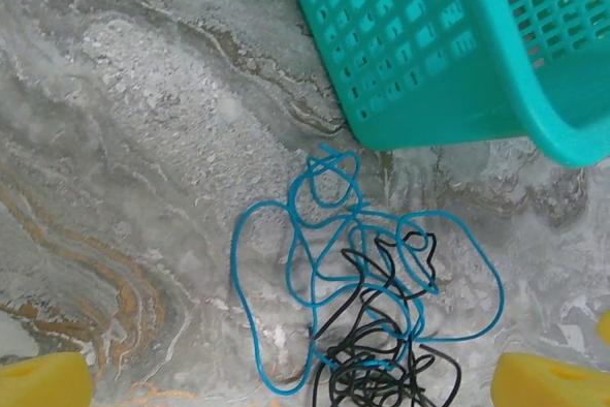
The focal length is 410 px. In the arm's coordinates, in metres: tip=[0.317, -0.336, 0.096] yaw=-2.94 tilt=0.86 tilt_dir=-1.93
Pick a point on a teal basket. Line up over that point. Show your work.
Teal basket: pixel (435, 68)
Going straight down, the gripper lands at: (184, 356)
Offset right in the picture ≈ 0.065 m
Offset up in the picture ≈ 0.106 m
Picture right, in the arm's axes = (cos(yaw), sin(yaw)) = (cos(-2.94), sin(-2.94)) = (-0.980, -0.200)
Picture up, in the arm's axes = (-sin(yaw), cos(yaw)) = (0.200, -0.980)
Move = offset right × picture right + offset up × picture up = 0.065 × (-0.980, -0.200) + 0.106 × (0.200, -0.980) = (-0.043, -0.117) m
Target = tip + move = (0.317, -0.336) + (-0.043, -0.117) = (0.274, -0.453) m
Length of the move = √((-0.043)² + (-0.117)²) = 0.125 m
Lined up before moving (within 0.02 m)? 0.125 ≥ 0.02, so no
